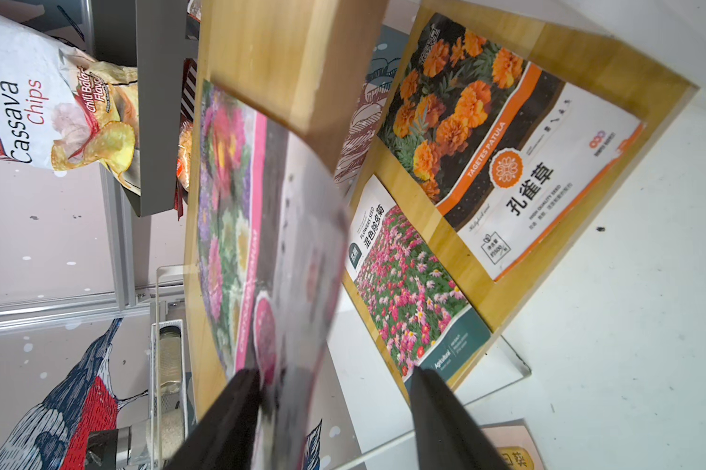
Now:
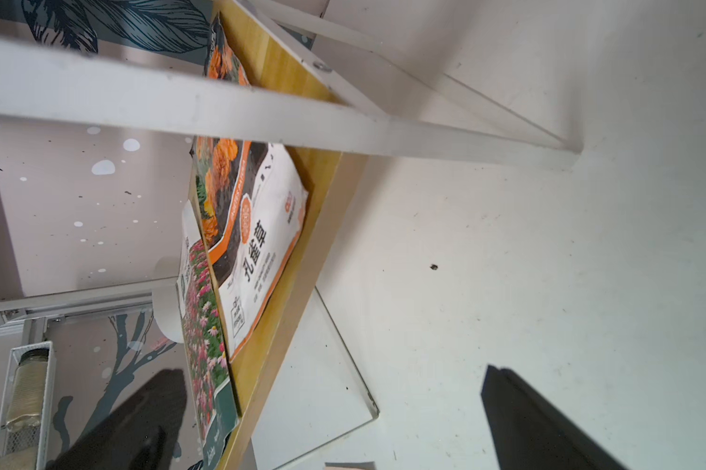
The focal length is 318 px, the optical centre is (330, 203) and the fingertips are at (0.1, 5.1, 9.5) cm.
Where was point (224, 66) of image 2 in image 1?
[457, 56]
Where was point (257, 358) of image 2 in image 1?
[524, 277]
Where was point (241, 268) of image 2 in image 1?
[502, 208]
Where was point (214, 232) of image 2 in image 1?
[436, 191]
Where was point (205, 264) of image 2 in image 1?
[413, 222]
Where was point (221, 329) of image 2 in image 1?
[446, 271]
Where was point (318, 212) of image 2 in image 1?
[648, 137]
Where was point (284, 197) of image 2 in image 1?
[590, 136]
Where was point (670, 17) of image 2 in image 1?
out of view
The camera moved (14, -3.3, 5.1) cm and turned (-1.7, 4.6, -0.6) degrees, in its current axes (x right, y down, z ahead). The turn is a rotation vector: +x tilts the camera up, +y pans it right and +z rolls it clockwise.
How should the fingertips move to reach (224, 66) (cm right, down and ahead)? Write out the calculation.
Same point in image 1: (457, 56)
Lens distortion: small
Without the rotation = (457, 56) rotated by (1.7, -4.6, 0.6) degrees = (431, 50)
Disparity in x = 431 - 224 = 207 px
Pixels from centre = 431 - 330 = 101 px
Depth = (focal length * move right - pixels from centre * move ahead) / disparity = (318 * 14 - 101 * 5.1) / 207 = (4452 - 515.1) / 207 = 3936.9 / 207 = 19.0 cm
Right of the camera ≈ -6.4 cm
Down from the camera ≈ -7.7 cm
Offset = (right, down, depth) - fingertips = (-6.4, -7.7, 19.0) - (0.1, 5.1, 9.5) = (-6.5, -12.8, 9.5) cm
Between the fingers? no
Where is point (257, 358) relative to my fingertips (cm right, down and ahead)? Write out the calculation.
Same point in image 1: (524, 277)
Lens distortion: small
Without the rotation = (524, 277) rotated by (1.7, -4.6, 0.6) degrees = (489, 266)
Disparity in x = 489 - 257 = 232 px
Pixels from centre = 489 - 330 = 159 px
Depth = (focal length * move right - pixels from centre * move ahead) / disparity = (318 * 14 - 159 * 5.1) / 232 = (4452 - 810.9) / 232 = 3641.1 / 232 = 15.7 cm
Right of the camera ≈ -3.7 cm
Down from the camera ≈ 7.1 cm
Offset = (right, down, depth) - fingertips = (-3.7, 7.1, 15.7) - (0.1, 5.1, 9.5) = (-3.8, 2.0, 6.2) cm
Between the fingers? no
